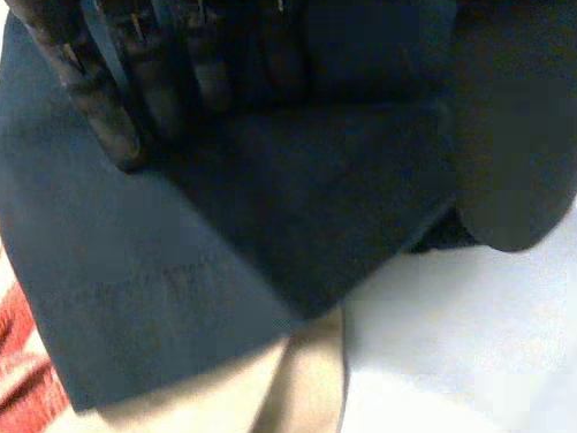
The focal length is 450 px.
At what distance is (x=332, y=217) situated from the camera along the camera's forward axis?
14.1cm

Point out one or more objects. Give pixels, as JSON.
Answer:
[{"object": "beige cloth", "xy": [227, 417]}]

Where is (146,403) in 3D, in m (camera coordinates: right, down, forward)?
(-0.042, 0.056, 0.133)

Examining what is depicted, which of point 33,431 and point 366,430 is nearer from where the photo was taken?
point 366,430

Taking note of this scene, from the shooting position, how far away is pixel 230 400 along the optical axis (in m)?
0.130

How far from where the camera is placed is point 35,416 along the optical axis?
0.551ft

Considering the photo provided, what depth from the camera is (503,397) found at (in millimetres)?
113

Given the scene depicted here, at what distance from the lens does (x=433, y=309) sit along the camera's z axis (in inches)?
5.21

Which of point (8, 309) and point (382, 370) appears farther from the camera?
point (8, 309)

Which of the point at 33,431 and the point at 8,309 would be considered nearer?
the point at 33,431

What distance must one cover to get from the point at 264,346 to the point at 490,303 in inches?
2.55

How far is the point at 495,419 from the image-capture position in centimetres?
11.2

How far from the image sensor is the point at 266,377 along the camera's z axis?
0.432 feet

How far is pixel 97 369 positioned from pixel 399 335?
0.298 ft

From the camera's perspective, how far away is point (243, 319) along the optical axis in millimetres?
135

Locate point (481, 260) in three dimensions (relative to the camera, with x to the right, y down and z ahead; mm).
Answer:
(56, 13, 133)

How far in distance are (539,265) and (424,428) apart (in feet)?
0.177
